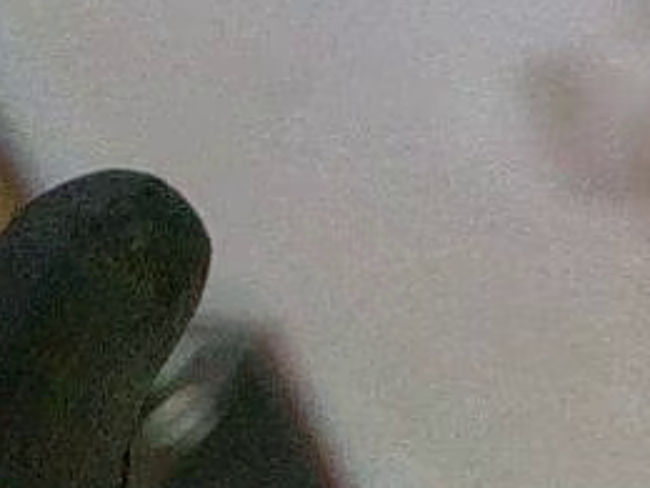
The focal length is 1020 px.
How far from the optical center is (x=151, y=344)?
9.0 centimetres

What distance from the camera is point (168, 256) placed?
9.4 cm

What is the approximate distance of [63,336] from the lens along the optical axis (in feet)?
0.249

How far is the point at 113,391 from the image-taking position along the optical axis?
0.082 metres

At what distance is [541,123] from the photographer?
0.378 meters
